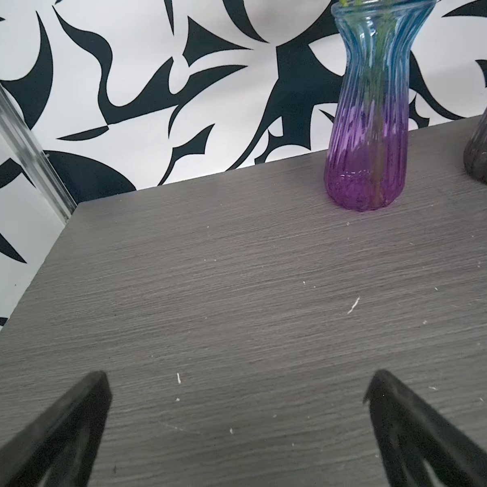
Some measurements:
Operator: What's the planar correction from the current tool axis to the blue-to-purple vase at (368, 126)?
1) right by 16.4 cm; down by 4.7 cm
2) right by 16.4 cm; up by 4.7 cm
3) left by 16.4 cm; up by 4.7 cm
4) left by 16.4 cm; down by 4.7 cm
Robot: 2)
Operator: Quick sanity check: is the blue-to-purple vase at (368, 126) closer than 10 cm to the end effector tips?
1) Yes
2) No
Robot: 2)
